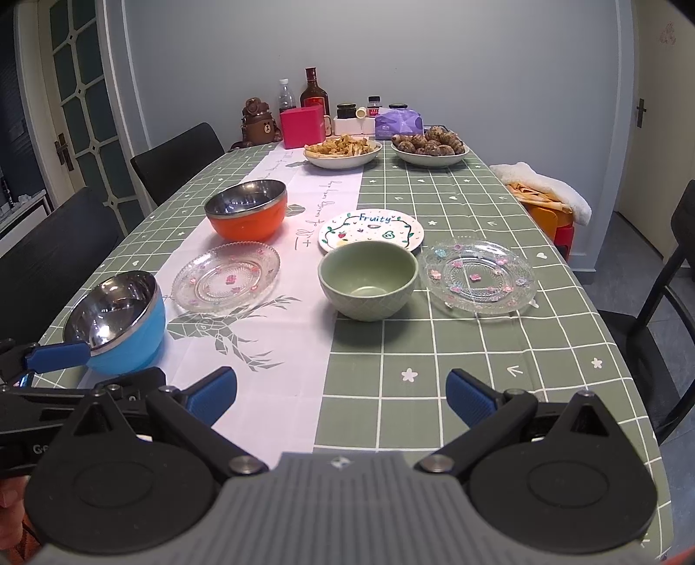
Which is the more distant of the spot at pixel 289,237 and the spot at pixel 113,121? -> The spot at pixel 113,121.
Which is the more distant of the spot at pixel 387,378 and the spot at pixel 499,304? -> The spot at pixel 499,304.
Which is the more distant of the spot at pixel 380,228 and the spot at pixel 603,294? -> The spot at pixel 603,294.
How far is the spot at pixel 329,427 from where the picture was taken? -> Approx. 24.4 cm.
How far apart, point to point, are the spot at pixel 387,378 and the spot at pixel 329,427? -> Approx. 6.7 cm.
